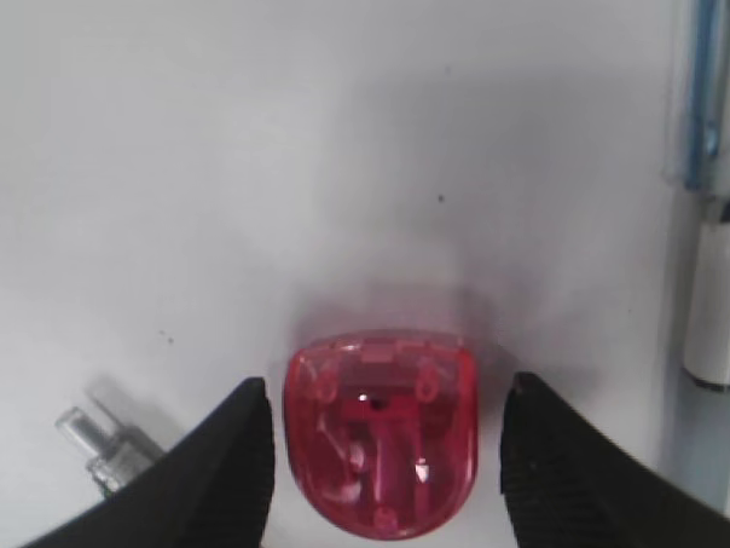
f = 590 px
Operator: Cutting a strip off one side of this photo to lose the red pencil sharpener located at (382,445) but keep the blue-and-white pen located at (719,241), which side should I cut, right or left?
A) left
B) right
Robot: A
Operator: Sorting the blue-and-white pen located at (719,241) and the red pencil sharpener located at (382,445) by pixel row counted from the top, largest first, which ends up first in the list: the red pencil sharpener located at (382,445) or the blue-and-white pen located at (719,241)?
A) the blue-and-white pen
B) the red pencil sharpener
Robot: B
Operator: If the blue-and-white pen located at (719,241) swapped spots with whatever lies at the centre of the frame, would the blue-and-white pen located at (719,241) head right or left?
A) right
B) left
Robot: B
